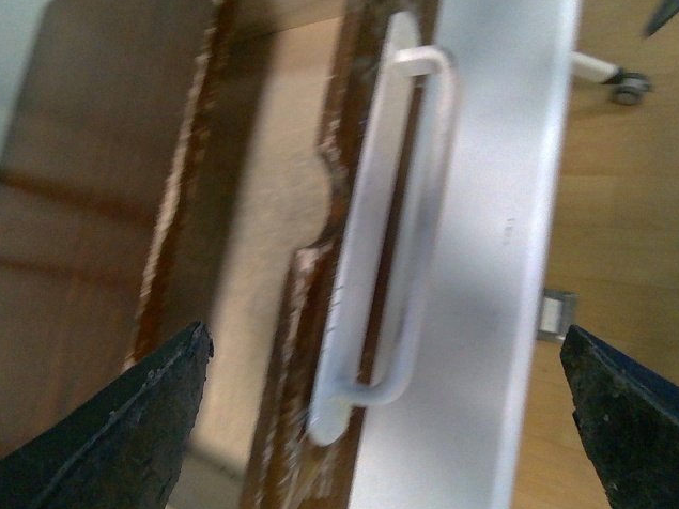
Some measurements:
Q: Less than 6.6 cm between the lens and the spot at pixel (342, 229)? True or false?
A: False
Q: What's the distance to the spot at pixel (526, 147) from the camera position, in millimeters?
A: 330 mm
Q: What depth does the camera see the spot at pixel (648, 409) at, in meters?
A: 0.073 m
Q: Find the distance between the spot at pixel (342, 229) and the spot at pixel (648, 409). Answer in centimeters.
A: 10.7 cm
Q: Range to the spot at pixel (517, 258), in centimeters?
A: 31.4 cm
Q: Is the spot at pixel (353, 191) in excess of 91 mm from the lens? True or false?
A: True
